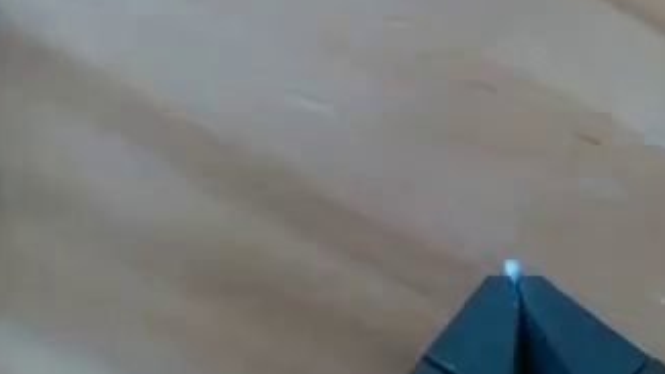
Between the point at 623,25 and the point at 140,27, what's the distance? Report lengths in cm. 8.5cm
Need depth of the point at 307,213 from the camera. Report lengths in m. 0.125m
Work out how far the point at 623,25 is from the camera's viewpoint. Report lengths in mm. 107mm
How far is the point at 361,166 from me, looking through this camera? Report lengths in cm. 12.1cm
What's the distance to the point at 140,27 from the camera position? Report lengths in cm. 12.6cm
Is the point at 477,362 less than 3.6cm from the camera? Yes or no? No
